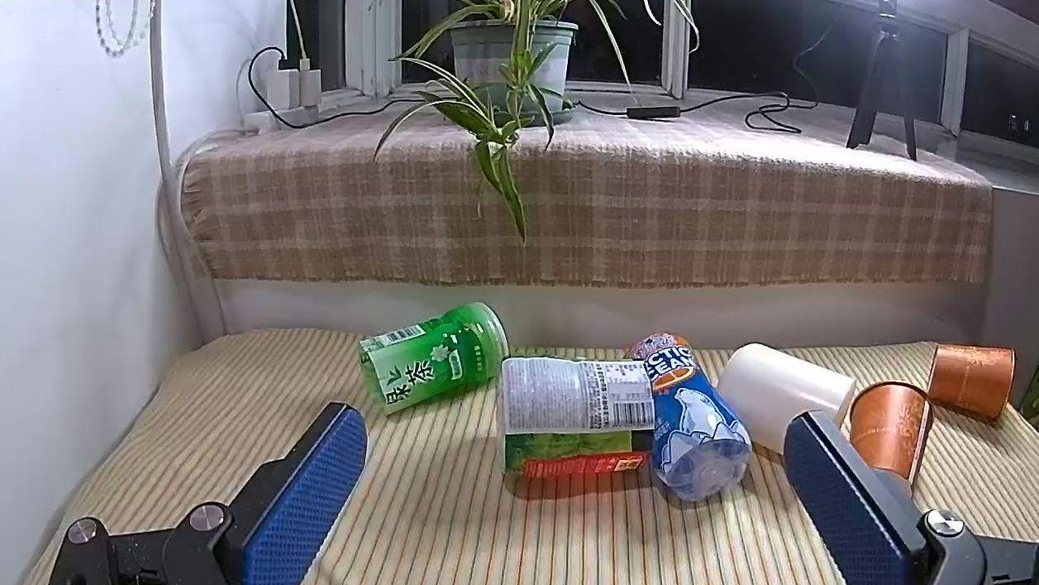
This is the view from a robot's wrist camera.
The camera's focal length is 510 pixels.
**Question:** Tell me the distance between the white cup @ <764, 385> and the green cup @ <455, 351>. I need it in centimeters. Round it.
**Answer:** That's roughly 24 cm.

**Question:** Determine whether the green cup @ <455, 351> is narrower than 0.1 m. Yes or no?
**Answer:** Yes.

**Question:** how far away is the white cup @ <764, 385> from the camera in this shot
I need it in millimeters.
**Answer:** It's roughly 345 mm from the lens.

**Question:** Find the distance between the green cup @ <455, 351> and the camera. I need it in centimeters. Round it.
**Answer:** Its depth is about 40 cm.

